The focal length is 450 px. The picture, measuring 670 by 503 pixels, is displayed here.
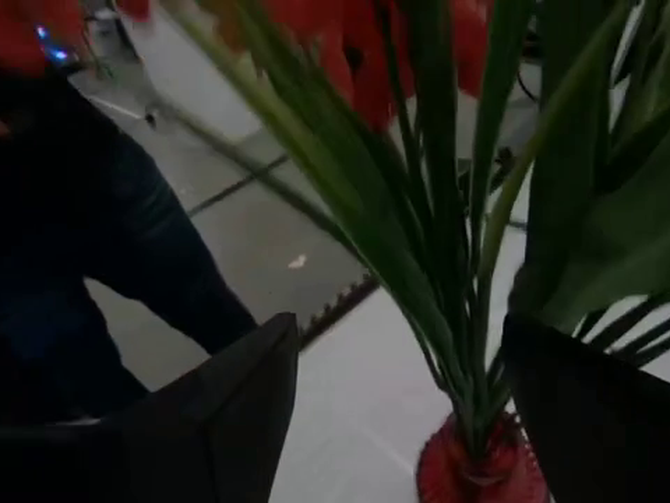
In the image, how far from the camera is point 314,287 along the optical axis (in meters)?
1.578

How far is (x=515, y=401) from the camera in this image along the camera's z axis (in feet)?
0.315

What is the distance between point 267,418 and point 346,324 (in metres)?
0.304

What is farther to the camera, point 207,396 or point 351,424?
point 351,424

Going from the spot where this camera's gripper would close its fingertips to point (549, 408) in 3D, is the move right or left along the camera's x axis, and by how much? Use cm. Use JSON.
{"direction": "right", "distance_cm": 2.4}

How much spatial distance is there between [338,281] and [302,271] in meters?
0.155

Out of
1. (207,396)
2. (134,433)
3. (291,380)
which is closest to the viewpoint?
(134,433)

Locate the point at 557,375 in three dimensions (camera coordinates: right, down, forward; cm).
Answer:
(4.0, 2.2, 8.0)

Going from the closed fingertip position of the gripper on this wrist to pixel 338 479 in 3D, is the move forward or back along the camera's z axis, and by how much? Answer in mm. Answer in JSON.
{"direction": "forward", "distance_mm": 180}

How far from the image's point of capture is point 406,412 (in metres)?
0.311

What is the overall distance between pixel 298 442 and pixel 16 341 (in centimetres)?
34.1

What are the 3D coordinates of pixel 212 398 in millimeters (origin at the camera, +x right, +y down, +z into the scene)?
(-17, 21, 65)

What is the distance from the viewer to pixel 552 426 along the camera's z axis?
82 millimetres

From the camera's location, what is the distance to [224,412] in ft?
0.205

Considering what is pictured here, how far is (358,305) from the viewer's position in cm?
39.9

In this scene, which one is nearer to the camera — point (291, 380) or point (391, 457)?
point (291, 380)

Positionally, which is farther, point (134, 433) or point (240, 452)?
point (240, 452)

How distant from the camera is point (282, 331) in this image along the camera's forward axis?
0.092 meters

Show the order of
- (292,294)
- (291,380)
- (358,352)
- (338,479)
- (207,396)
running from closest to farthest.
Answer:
(207,396), (291,380), (338,479), (358,352), (292,294)

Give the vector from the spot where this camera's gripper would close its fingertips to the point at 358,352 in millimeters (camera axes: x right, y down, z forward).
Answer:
(2, 61, 251)

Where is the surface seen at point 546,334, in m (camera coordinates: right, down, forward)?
(0.043, 0.017, 0.089)

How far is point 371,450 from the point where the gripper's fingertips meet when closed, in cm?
22.0

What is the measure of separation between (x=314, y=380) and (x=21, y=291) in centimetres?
34.3

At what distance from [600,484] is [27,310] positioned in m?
0.555

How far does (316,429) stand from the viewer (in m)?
0.317

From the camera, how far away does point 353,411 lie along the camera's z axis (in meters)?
0.322

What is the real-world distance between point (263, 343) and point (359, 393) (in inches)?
10.31
